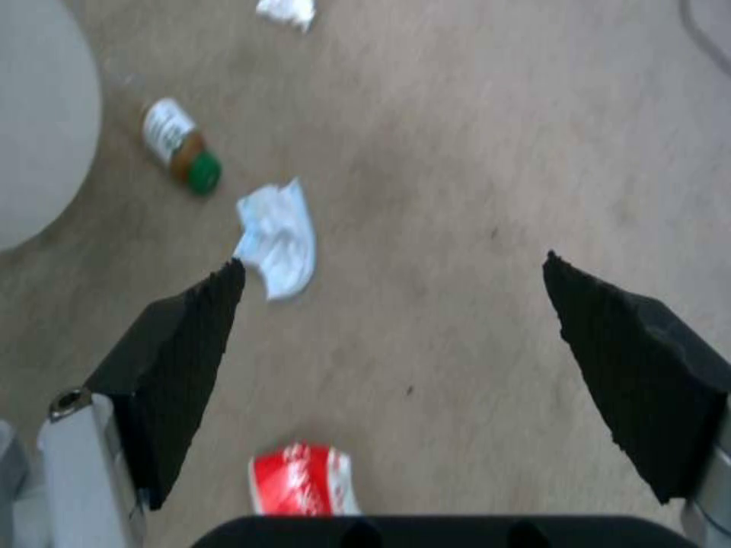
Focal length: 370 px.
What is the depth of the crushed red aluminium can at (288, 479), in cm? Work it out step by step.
Real size ≈ 10.7 cm
Edge pixels: (249, 479), (351, 479)
Size in the image = 351 - 249 = 102 px
Depth = focal length · real size / size in the image = 370 · 10.7 / 102 = 38.8 cm
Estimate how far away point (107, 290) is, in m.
0.42
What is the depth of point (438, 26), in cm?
68.0
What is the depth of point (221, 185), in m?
0.49
